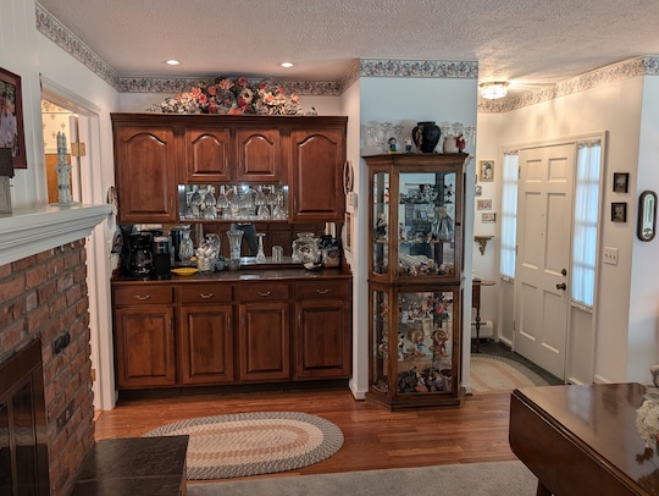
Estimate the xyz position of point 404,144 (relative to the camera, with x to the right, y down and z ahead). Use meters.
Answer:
(0.56, -0.77, 3.99)

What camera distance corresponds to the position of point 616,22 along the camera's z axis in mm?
3012

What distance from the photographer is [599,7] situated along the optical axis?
9.06 ft

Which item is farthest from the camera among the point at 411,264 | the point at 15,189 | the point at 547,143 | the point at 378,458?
the point at 547,143

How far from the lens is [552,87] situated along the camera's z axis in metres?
4.83

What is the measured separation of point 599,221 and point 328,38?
254 cm

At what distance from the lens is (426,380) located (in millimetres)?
4094

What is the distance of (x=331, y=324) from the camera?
4.28 meters

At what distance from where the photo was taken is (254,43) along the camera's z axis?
11.1 feet

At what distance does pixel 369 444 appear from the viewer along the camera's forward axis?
3494mm

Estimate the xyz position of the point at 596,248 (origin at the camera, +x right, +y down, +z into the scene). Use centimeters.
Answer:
(209, 0, 426)

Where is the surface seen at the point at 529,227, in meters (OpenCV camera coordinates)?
(1.92, -0.19, 5.22)

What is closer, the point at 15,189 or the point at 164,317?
the point at 15,189

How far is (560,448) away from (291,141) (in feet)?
9.98

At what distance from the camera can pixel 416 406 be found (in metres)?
4.02

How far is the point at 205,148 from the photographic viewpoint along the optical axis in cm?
425

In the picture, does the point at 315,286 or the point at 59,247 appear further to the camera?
the point at 315,286

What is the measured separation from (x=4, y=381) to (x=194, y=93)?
3022mm

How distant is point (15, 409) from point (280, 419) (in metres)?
2.26

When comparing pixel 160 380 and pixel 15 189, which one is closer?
pixel 15 189

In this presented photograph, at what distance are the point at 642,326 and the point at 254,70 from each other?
11.4 ft

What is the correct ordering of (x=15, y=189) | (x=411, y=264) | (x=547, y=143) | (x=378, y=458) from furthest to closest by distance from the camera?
(x=547, y=143) > (x=411, y=264) > (x=378, y=458) > (x=15, y=189)

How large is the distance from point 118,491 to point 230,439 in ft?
4.22
